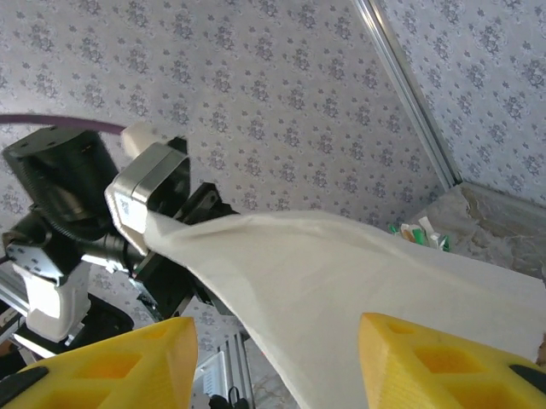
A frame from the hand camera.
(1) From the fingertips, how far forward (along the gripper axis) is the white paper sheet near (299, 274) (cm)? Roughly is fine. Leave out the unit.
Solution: 7
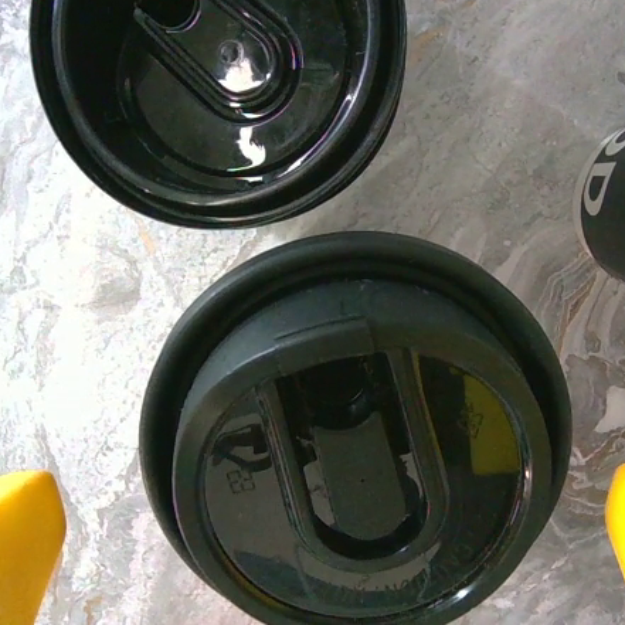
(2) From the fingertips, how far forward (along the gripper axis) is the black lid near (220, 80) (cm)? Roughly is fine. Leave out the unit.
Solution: 8
